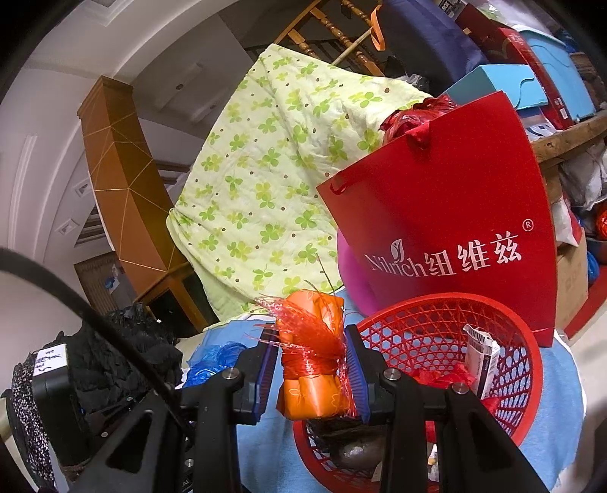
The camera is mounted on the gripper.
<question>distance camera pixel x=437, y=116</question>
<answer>about 33.8 cm</answer>
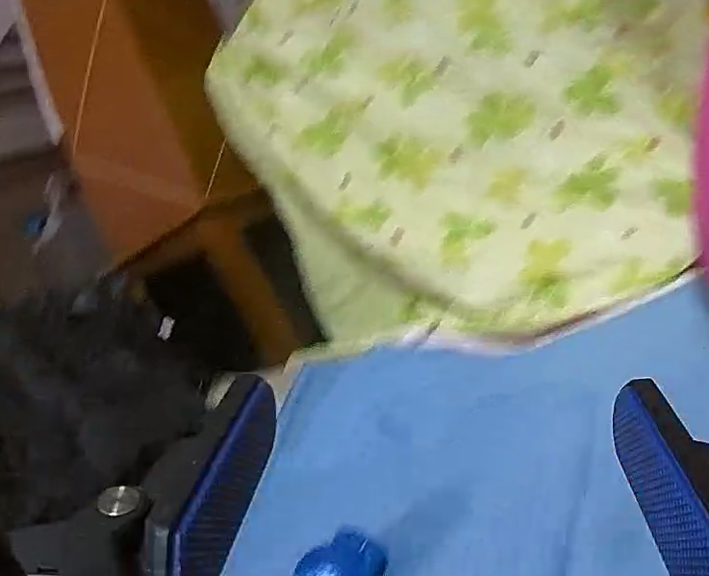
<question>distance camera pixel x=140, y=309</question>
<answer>about 140.5 cm</answer>
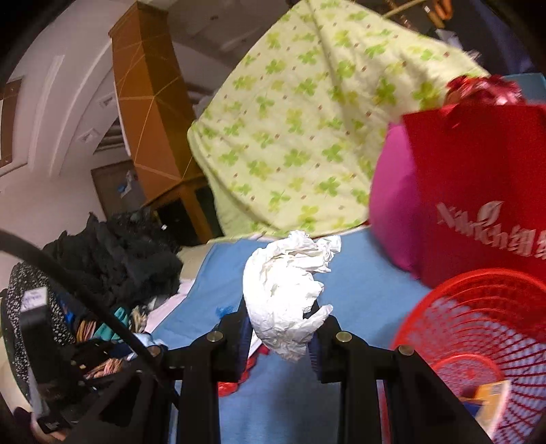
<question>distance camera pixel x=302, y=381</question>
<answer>about 28.6 cm</answer>
